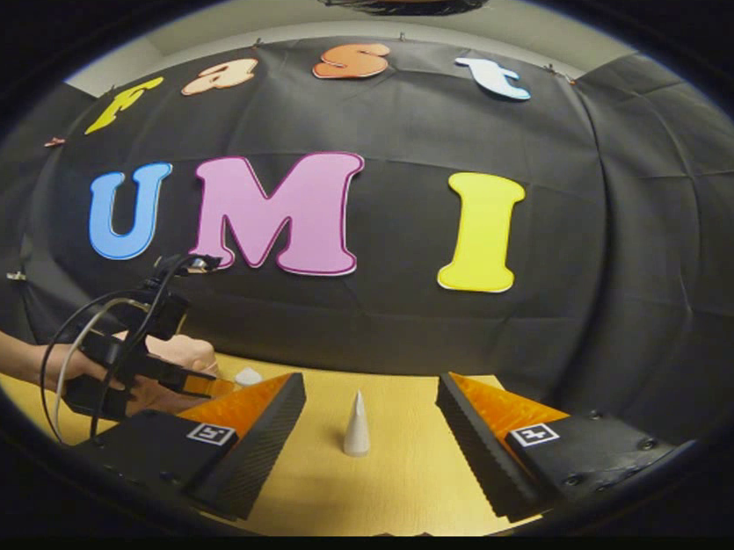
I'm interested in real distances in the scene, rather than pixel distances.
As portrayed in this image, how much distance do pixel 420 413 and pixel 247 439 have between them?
47.6 centimetres

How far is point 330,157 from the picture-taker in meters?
0.452

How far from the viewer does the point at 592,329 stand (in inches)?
20.75

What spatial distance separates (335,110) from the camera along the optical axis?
433mm

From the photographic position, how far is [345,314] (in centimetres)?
53.3

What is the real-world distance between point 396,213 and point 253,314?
37.7 centimetres

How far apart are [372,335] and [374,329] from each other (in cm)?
1.7

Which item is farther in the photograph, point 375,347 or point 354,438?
point 375,347

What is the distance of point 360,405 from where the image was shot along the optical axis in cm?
30.3

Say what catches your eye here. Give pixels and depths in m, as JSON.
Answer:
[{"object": "tube", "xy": [356, 424], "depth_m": 0.301}]

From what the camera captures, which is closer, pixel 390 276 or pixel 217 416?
pixel 217 416

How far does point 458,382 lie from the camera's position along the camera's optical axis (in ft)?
0.407

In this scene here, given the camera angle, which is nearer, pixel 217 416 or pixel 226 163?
pixel 217 416

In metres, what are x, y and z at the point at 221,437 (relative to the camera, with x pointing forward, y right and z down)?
(0.060, -0.050, 0.060)

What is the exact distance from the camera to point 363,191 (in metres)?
0.470

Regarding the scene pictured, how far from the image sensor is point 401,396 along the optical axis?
0.507 metres

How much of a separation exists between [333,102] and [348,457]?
0.738 m

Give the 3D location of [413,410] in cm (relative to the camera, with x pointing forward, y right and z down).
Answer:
(45.7, 9.2, 30.4)
